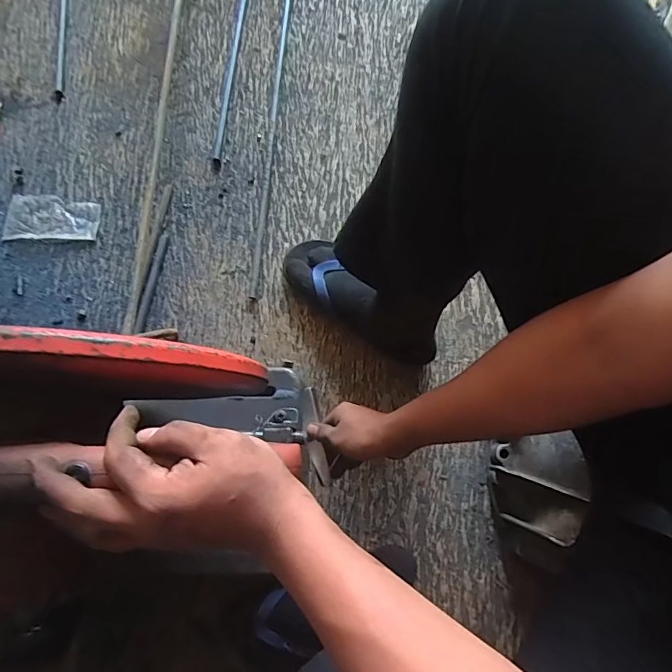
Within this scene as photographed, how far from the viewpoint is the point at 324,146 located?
2.509 ft

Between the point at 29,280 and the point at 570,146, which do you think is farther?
the point at 29,280

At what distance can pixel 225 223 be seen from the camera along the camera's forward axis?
2.406ft

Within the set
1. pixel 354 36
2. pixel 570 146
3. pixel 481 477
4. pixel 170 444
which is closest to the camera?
pixel 170 444

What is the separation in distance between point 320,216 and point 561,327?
493mm

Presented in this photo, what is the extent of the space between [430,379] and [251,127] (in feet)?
1.668

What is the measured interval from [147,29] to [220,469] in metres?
0.867

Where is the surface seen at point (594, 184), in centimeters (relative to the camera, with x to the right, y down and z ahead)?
(21.0, -12.2, 36.5)

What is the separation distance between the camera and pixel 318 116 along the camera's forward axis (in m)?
0.775

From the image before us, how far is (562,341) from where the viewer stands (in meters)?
0.314

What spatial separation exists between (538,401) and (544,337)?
51 millimetres

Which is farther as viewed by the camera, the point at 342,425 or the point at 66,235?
the point at 66,235

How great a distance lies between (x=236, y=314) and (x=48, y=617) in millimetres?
425

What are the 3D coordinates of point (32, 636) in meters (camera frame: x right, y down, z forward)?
(-0.227, 0.225, 0.349)

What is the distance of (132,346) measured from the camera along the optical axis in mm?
325

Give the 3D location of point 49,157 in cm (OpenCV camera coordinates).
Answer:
(-46.7, -29.2, 76.6)

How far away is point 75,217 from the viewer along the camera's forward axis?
740 mm

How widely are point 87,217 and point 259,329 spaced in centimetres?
33.4

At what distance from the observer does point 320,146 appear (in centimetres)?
76.4

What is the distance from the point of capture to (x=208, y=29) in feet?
2.673

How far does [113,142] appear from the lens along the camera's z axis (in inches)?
30.18

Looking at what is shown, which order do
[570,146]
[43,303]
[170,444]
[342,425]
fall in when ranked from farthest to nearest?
[43,303], [342,425], [570,146], [170,444]
